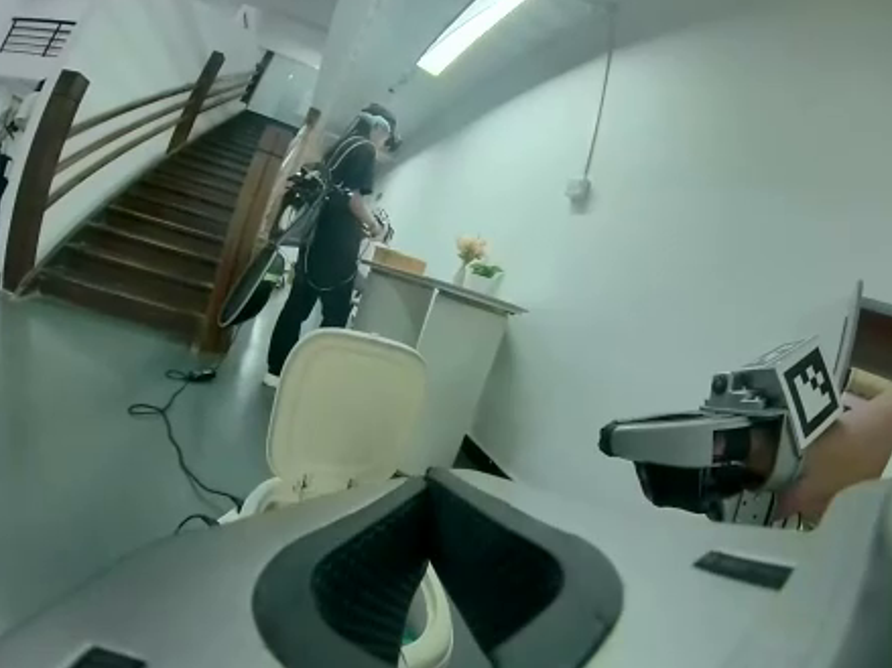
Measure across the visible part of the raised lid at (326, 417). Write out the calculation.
Physical span: about 20.9 cm
Edge pixels: (273, 411), (419, 428)
Span in pixels = sqrt((419 - 273)^2 + (428 - 411)^2) = 147 px
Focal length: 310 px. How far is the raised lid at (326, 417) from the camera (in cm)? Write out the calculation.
Depth = focal length * physical span / span in pixels = 310 * 20.9 / 147 = 44.1 cm
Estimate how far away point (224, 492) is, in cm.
75.1
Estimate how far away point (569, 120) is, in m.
1.435
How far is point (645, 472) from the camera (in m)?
0.206
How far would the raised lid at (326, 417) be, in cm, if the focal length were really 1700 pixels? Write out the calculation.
Depth = focal length * physical span / span in pixels = 1700 * 20.9 / 147 = 241.7 cm
